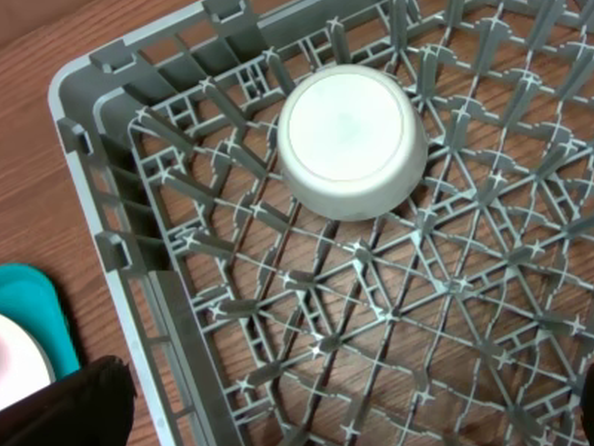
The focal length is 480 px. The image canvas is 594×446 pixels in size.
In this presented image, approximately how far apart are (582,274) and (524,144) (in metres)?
0.117

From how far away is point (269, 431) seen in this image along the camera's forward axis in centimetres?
39.5

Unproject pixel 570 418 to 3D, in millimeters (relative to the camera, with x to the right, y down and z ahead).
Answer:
(201, 144, 334)

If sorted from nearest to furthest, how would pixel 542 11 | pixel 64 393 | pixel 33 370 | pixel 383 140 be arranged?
pixel 64 393 → pixel 383 140 → pixel 542 11 → pixel 33 370

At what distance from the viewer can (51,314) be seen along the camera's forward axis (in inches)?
18.10

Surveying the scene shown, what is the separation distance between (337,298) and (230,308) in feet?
0.283

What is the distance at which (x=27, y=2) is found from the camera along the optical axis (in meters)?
0.494

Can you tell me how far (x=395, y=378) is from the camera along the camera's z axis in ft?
1.258

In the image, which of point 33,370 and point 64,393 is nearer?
point 64,393

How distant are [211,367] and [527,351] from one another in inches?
9.85

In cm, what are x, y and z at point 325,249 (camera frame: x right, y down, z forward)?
(2.6, 2.2, 40.9)

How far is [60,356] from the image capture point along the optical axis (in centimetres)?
45.1

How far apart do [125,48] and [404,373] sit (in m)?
0.334

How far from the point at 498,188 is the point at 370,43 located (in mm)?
171

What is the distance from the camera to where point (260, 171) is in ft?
1.381

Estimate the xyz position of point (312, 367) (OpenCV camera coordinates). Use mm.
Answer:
(14, 118, 398)

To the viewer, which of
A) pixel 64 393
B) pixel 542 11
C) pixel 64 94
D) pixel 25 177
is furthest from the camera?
pixel 25 177

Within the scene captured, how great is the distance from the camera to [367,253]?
1.296 feet

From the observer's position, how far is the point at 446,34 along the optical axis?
0.410 m

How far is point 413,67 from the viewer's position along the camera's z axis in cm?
41.7

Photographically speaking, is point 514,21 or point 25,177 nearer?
point 514,21

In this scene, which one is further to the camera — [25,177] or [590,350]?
[25,177]

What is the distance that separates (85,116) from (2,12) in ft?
0.617
